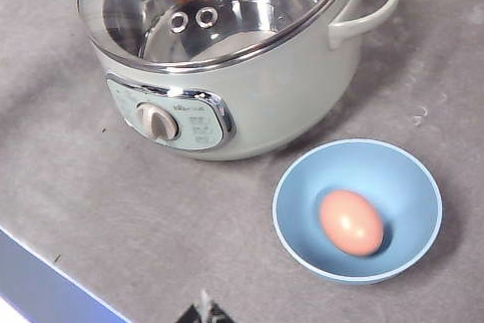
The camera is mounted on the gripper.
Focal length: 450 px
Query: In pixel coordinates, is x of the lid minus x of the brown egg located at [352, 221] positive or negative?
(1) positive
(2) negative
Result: (2) negative
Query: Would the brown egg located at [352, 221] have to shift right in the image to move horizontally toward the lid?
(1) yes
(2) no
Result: (2) no
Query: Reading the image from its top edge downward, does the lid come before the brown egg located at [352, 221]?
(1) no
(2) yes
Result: (2) yes
